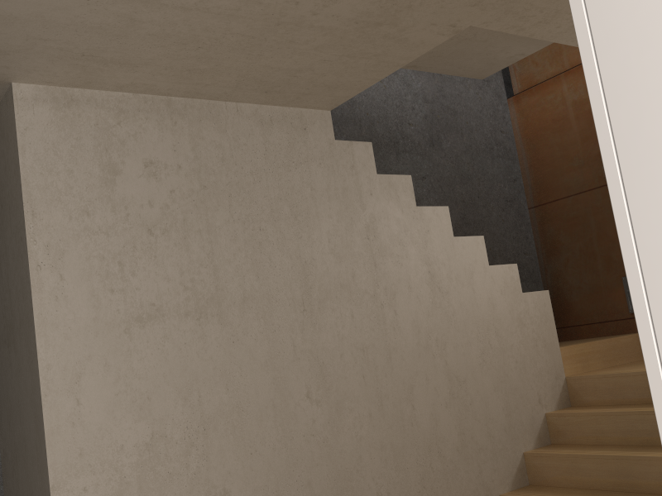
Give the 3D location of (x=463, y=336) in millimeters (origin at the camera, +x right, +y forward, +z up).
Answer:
(737, 4104, -495)

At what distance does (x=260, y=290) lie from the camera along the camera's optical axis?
3.39 m

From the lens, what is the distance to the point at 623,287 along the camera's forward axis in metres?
5.31

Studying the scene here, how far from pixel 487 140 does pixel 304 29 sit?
10.7 ft

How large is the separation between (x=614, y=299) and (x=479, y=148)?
1503 mm

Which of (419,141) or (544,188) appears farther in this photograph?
(544,188)

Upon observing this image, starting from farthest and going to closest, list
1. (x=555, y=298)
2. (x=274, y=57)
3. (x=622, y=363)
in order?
1. (x=555, y=298)
2. (x=622, y=363)
3. (x=274, y=57)

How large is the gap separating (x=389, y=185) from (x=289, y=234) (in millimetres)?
742

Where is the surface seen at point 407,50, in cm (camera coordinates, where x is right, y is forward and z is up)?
(33, 323, 87)

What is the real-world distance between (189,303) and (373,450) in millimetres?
1184

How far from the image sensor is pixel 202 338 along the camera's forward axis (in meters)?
3.17

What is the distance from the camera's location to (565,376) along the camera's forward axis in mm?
4546

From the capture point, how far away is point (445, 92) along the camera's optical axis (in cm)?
566

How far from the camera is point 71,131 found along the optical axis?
9.89ft

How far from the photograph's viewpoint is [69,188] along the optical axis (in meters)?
2.96

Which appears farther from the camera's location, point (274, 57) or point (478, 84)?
point (478, 84)

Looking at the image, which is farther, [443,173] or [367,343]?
[443,173]

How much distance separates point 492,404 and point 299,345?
1.31m

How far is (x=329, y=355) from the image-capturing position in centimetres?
355

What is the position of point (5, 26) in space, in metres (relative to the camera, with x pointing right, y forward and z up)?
(-1.11, 2.47, 0.76)

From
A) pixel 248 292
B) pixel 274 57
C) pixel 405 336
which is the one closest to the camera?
pixel 274 57

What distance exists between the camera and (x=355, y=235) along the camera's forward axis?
380 cm

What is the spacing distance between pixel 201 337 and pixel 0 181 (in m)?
1.10
